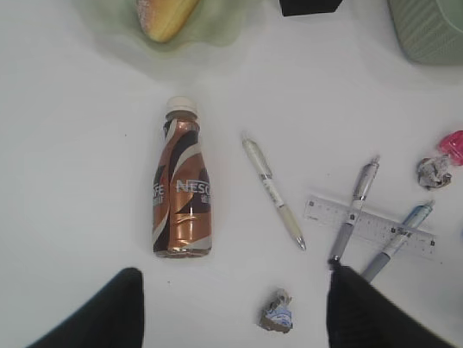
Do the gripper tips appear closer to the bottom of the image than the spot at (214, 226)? Yes.
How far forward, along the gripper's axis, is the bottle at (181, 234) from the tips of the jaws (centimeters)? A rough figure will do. Roughly 25 cm ahead of the tips.
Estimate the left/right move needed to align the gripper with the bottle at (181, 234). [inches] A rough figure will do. Estimate: 2 in to the left.
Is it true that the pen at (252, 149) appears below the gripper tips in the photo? No.
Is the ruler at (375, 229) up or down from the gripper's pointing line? Move down.
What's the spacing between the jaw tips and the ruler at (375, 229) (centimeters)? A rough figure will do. That's about 40 cm.
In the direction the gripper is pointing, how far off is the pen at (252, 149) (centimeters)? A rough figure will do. Around 36 cm to go.
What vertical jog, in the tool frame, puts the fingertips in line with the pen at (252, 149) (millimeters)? Shift 60 mm down.
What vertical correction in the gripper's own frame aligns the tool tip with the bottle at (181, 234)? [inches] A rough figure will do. It's 4 in down in the gripper's frame.
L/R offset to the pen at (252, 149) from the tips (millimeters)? Just about 21 mm to the right.
